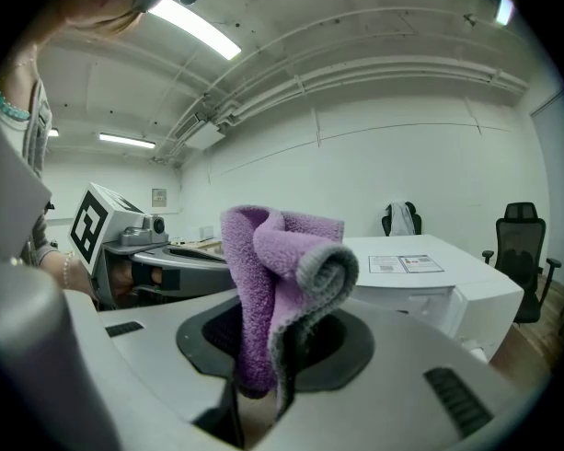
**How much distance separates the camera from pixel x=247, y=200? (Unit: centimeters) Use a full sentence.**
Pixel x=247, y=200 appears at a camera distance of 245.7 cm.

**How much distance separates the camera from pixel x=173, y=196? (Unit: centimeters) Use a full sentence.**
Pixel x=173, y=196 appears at a camera distance of 370.8 cm.

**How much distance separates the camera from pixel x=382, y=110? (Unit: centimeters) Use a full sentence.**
Pixel x=382, y=110 appears at a camera distance of 129.7 cm.

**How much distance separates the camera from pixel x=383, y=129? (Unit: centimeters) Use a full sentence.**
Pixel x=383, y=129 appears at a camera distance of 134.5 cm.

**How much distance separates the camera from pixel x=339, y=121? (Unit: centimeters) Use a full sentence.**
Pixel x=339, y=121 appears at a camera distance of 159.8 cm.

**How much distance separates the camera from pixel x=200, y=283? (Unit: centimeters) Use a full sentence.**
Pixel x=200, y=283 appears at a camera distance of 10.7 cm.

